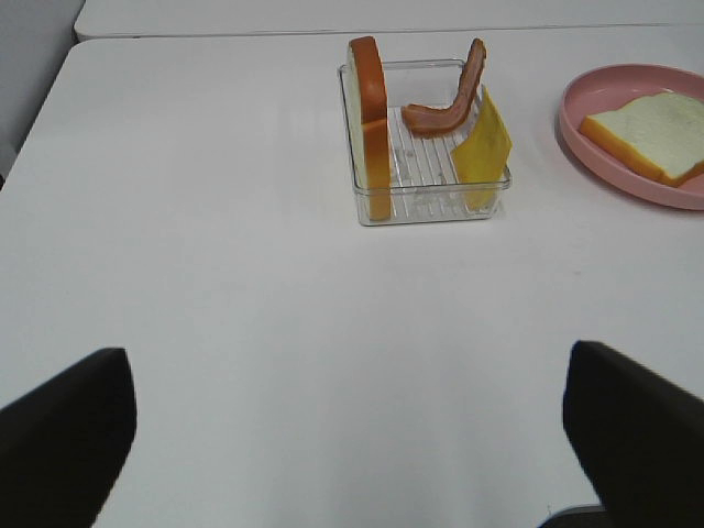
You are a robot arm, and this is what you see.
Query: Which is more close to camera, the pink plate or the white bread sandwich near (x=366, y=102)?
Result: the white bread sandwich
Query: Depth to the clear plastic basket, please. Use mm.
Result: 454 millimeters
